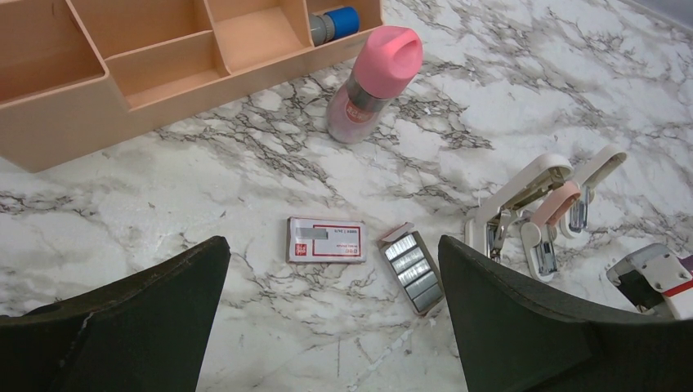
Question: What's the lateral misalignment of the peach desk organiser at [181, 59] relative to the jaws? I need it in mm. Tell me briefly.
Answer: That's 125 millimetres left.

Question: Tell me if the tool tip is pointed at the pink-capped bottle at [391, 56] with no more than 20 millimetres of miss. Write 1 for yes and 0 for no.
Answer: 0

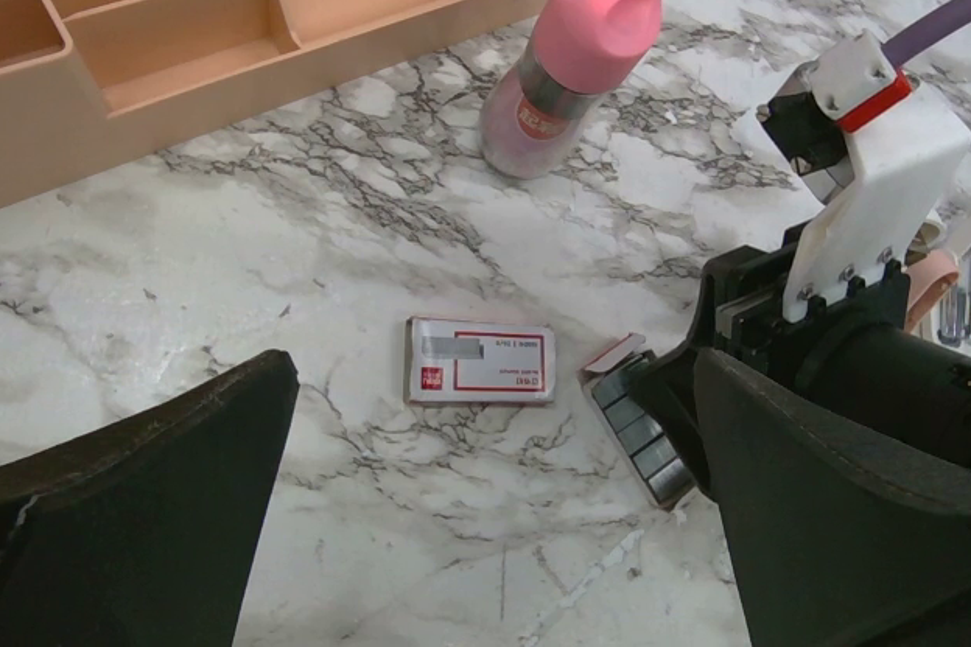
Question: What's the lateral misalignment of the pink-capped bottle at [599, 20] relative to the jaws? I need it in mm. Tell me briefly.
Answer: That's 34 millimetres right.

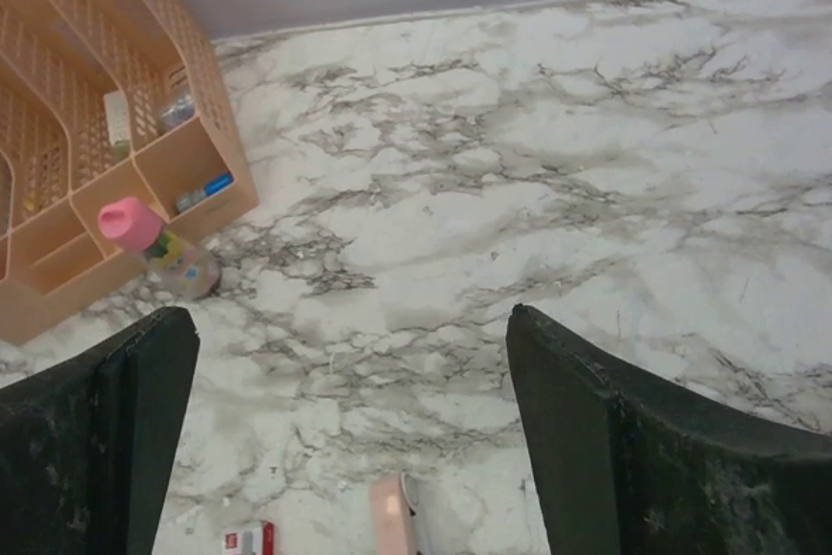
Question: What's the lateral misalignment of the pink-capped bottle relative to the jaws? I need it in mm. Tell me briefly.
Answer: That's 190 millimetres left.

